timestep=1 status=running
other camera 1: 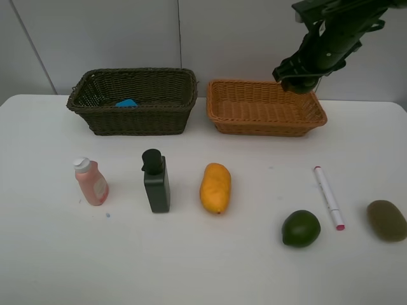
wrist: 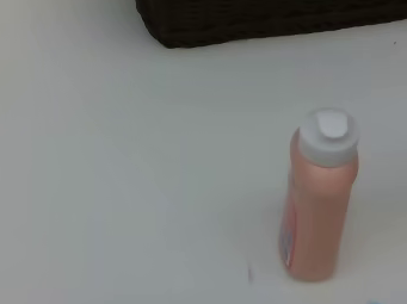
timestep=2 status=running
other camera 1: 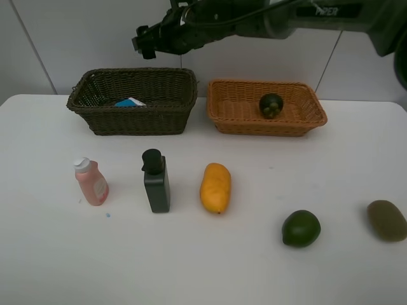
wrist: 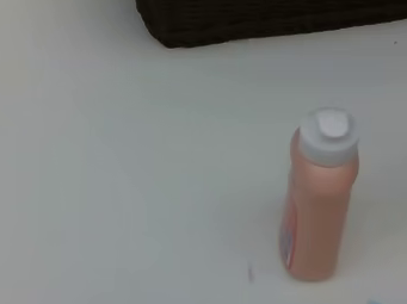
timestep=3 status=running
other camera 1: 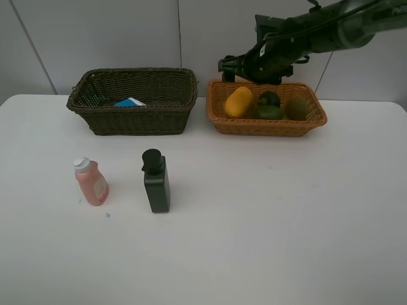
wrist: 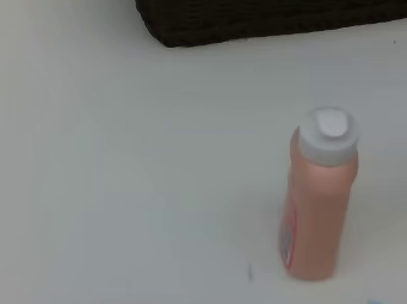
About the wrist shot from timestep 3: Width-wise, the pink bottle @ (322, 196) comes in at 3.3 cm.
